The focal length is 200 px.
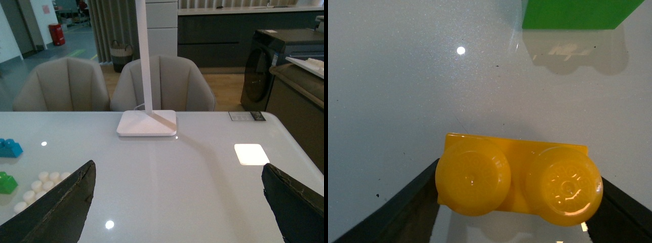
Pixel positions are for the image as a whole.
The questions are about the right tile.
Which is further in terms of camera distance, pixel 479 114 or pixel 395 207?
pixel 479 114

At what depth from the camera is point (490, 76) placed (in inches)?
5.32

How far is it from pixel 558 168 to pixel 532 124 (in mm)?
65

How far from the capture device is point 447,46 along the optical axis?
0.458 ft

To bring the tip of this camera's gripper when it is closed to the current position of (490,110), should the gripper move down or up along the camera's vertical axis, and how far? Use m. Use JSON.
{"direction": "up", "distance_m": 0.030}

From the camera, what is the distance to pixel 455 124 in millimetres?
131

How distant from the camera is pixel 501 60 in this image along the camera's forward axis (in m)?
0.137

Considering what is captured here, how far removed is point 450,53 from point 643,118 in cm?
13.5

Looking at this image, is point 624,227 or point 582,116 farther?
point 582,116

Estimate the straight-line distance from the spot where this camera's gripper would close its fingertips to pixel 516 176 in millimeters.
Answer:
21

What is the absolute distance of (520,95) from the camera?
0.435 feet

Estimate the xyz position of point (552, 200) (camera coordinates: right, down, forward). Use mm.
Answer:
(20, 24, 65)

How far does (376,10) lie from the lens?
0.145m

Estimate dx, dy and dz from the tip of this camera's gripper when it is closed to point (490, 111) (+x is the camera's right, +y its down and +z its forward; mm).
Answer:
(-8, -30, 30)

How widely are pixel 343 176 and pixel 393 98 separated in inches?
2.30

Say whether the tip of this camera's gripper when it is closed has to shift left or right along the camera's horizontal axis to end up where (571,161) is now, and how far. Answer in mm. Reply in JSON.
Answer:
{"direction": "right", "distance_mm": 18}

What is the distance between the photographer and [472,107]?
132 millimetres

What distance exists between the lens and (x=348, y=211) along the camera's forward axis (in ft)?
0.407

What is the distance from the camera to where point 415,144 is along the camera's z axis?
0.425ft

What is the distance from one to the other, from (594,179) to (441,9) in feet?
0.475

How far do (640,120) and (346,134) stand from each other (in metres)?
0.192

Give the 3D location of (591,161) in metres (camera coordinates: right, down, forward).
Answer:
(0.035, 0.013, 0.070)

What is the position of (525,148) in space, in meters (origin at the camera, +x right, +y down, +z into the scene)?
(0.015, 0.010, 0.083)

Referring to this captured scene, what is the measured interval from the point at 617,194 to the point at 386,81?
0.145m
